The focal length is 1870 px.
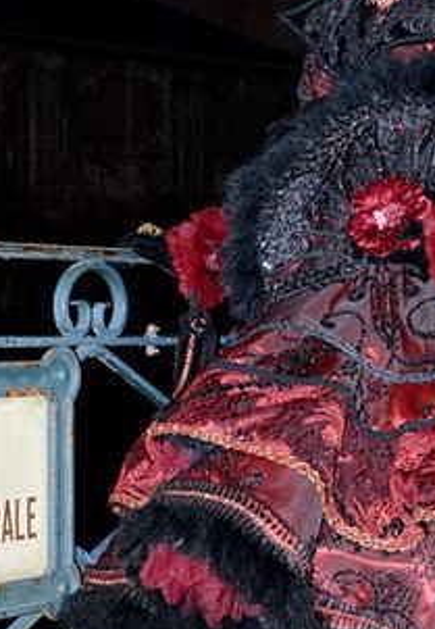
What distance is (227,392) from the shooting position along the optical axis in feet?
10.1

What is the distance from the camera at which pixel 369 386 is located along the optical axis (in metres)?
3.04

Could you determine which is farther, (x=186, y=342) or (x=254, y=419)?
(x=186, y=342)

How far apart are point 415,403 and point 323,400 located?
148mm

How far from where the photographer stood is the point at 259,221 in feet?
11.0

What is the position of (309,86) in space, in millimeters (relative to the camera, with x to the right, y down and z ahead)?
(180, -448, 3653)

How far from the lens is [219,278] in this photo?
3.48m

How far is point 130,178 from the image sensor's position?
16.8 m

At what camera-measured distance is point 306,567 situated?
9.60ft

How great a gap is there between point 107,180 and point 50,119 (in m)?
0.85

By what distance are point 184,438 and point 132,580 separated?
0.80 feet

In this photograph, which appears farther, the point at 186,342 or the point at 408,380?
the point at 186,342

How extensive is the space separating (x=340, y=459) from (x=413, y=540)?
6.7 inches

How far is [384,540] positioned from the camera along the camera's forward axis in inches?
114

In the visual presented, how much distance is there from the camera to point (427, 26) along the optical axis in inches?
134

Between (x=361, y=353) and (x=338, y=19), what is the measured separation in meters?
0.82

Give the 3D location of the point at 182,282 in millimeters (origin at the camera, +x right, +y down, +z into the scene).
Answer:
(-66, -61, 3517)

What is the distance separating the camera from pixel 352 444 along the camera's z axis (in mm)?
2978

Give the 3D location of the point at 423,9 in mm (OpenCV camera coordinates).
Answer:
(380, -563, 3411)

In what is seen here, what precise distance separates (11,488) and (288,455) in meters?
0.56
